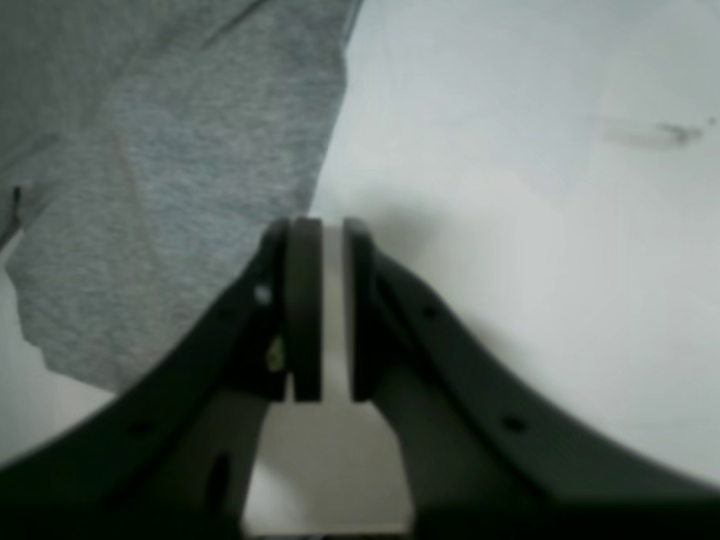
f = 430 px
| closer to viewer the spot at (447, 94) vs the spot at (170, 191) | the spot at (447, 94) |
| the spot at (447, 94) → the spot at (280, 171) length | 5.6 centimeters |
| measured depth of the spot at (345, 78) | 13.0 centimeters |
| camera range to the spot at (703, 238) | 9.5 centimeters |
